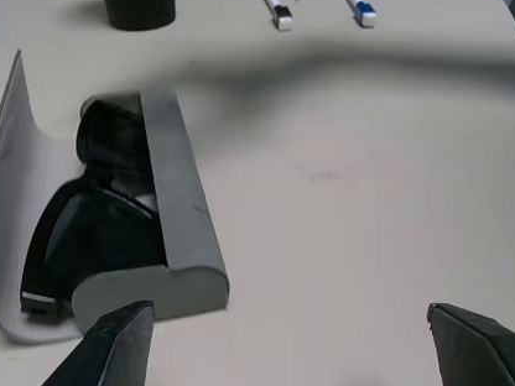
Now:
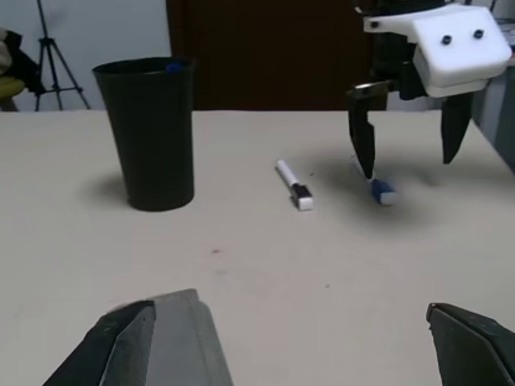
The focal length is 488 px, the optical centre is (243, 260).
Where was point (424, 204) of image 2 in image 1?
[405, 26]
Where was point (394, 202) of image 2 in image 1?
[376, 23]
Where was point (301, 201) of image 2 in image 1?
[281, 20]
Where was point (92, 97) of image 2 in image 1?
out of view
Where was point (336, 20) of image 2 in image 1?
out of view
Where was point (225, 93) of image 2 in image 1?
out of view
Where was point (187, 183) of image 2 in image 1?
[167, 1]
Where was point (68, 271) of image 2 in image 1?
[49, 78]
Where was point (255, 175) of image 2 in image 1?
out of view
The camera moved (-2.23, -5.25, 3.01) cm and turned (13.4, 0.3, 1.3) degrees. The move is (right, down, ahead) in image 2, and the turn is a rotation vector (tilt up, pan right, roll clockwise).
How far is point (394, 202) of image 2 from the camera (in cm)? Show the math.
In image 1: (376, 23)
Lens distortion: small
Corrected for the turn = (376, 23) rotated by (-13.4, -0.3, -1.3) degrees = (359, 149)
Shift in y = 149 - 202 = -53 px
Pixels from centre = 149 - 260 = -111 px
Depth = (focal length * move down - pixels from centre * move ahead) / shift = (488 * (-5.25) - (-111) * 3.01) / (-53) = (-2562 - (-334.11)) / (-53) = -2227.89 / (-53) = 42.0 cm
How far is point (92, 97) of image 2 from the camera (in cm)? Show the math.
In image 1: out of view, so can't triangulate
Depth ≈ 223.5 cm
